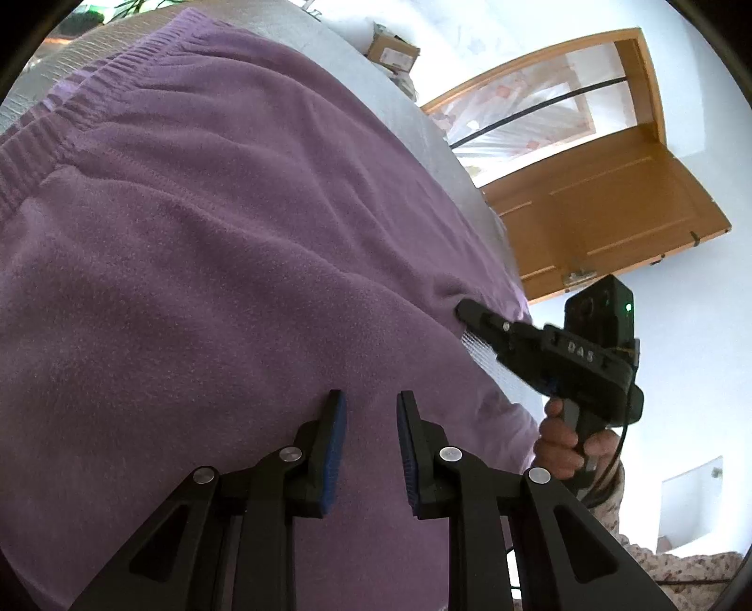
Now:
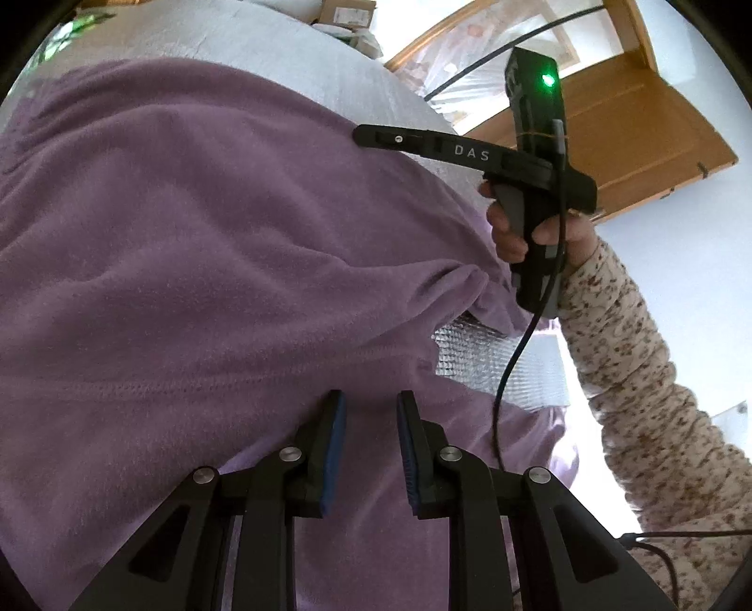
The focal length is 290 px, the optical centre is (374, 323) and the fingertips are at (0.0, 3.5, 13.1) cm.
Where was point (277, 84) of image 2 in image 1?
[358, 99]
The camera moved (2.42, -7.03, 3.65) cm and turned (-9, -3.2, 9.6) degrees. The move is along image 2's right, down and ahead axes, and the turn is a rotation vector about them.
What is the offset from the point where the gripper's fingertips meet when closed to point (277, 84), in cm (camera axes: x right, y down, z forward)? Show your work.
Same point in image 1: (358, 99)
Lens distortion: too large to triangulate
Depth ~ 12.9 cm
Right of the camera ~ -6.2 cm
Down from the camera ~ -15.1 cm
Offset = (right, down, depth) - fingertips = (-6.2, -15.1, 12.9) - (0.0, 3.5, 13.1) = (-6.2, -18.6, -0.2) cm
Between the fingers? no
